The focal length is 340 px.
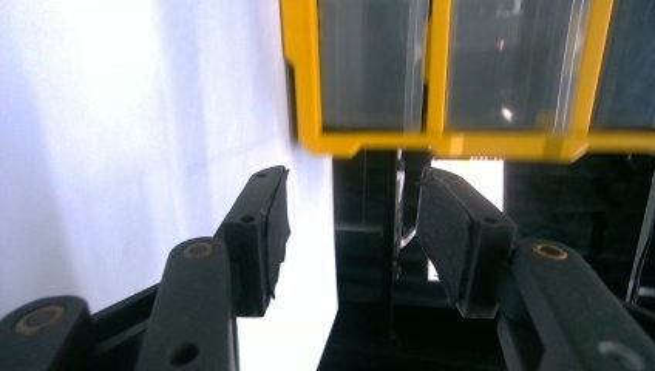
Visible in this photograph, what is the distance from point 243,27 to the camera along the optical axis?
195 mm

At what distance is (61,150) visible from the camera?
3.74 inches

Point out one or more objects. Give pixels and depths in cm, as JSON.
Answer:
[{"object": "organiser", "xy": [433, 142], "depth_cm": 25.0}]

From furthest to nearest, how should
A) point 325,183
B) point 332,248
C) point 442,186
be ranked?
point 332,248 → point 325,183 → point 442,186

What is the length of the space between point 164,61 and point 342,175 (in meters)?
1.635

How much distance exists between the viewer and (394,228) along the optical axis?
4.157ft

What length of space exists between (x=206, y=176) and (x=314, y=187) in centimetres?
19.5

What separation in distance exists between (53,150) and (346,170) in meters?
1.674

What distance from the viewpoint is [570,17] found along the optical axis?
21.5 cm

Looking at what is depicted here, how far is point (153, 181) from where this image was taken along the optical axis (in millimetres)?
131

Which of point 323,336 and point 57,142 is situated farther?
point 323,336

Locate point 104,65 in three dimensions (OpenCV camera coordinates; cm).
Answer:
(-7.2, -3.9, 10.8)

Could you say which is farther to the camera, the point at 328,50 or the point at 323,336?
the point at 323,336

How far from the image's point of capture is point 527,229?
1799 millimetres

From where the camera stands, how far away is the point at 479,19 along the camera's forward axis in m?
0.228

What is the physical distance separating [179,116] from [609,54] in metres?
0.263

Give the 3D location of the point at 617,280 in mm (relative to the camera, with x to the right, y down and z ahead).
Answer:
(1523, 500, 1749)

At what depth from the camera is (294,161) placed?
0.953ft
